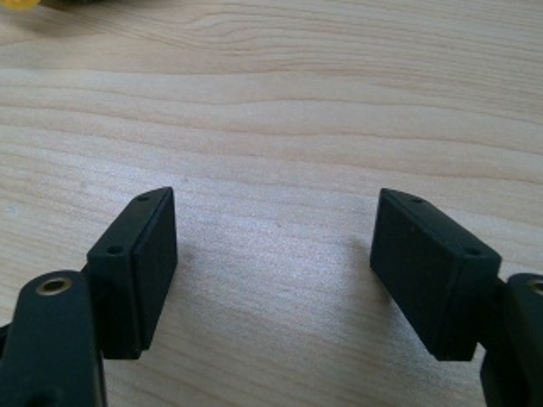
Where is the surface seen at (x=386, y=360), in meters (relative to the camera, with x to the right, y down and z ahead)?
(0.030, 0.041, 0.099)

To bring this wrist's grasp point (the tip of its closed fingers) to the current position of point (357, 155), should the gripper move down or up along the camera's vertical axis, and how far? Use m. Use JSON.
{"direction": "up", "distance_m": 0.023}

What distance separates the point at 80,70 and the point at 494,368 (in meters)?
0.160

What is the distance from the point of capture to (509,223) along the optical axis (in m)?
0.123

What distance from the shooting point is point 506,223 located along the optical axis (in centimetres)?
12.3

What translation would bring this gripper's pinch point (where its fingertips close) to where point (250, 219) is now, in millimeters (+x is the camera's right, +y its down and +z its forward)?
(-8, -1, 3)

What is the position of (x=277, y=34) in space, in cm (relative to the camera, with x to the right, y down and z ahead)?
(0.2, -7.3, 15.9)

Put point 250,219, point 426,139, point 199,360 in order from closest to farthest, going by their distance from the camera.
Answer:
point 199,360 → point 250,219 → point 426,139

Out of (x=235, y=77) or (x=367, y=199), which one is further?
(x=235, y=77)

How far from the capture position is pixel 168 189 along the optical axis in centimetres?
9.2

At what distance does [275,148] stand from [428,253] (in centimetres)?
6.8

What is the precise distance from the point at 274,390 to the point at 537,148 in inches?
4.89

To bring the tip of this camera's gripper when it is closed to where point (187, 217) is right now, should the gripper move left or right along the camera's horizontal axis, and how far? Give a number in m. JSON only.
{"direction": "left", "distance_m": 0.027}

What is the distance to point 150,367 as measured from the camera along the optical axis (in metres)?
0.094

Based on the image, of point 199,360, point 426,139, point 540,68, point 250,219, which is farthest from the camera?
point 540,68

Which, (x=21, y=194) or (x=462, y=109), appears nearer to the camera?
(x=21, y=194)

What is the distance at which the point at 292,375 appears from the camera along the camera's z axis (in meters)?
0.096

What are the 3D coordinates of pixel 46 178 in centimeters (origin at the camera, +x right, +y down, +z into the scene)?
(-7.5, -0.8, 11.8)

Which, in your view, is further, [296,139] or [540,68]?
[540,68]

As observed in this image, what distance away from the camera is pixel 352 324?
0.338 feet

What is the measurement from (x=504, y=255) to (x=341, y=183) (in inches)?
2.10

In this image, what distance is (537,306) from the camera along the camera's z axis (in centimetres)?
6.2

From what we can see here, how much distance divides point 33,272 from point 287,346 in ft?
0.250

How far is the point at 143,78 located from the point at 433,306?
0.127m

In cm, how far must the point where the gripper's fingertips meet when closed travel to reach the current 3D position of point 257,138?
3.6

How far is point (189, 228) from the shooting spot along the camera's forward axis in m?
0.113

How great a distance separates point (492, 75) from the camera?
0.155 metres
